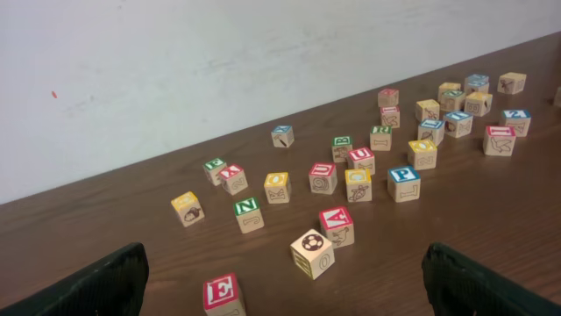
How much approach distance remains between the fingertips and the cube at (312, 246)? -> Estimated 140mm.
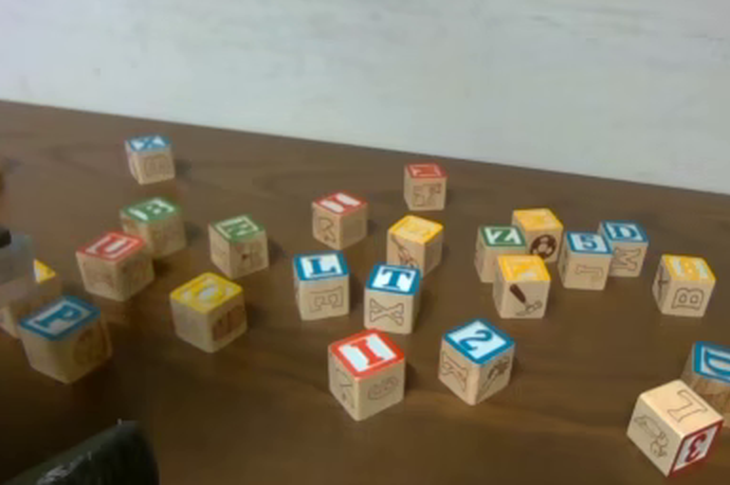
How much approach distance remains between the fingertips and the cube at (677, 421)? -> Estimated 166mm.
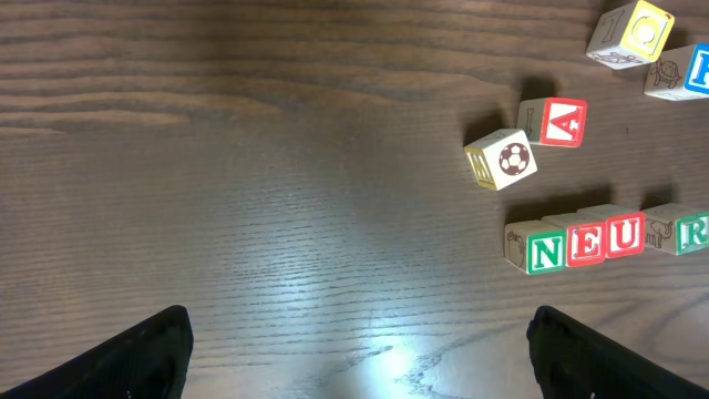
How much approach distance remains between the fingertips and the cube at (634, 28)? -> Estimated 181mm.
